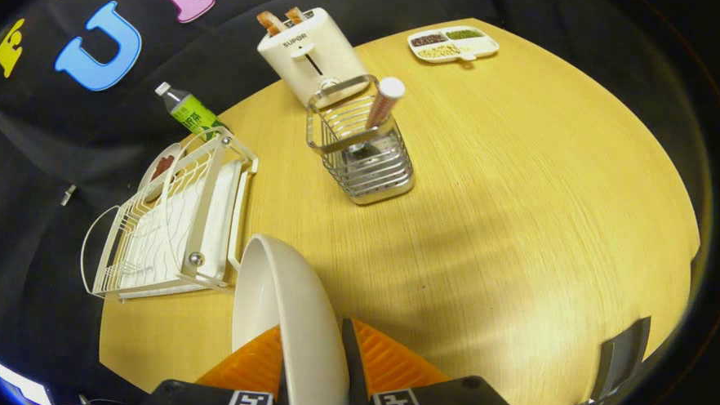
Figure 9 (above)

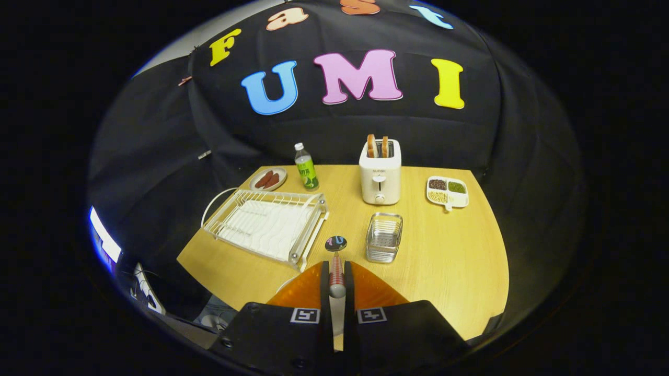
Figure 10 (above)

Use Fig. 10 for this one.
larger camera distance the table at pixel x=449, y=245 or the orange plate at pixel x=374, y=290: the table
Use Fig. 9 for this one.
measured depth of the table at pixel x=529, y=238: 0.17 m
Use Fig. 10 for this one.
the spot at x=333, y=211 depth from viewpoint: 0.54 m
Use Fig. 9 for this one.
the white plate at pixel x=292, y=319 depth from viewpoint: 0.09 m
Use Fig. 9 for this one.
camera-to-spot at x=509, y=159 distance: 0.22 m
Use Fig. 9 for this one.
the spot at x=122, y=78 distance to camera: 0.46 m
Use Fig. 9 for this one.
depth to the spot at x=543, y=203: 0.18 m
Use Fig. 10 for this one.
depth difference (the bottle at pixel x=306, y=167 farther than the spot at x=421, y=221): 0.16 m
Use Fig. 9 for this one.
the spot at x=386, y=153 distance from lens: 0.21 m
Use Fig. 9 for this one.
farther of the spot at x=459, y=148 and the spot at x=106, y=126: the spot at x=106, y=126
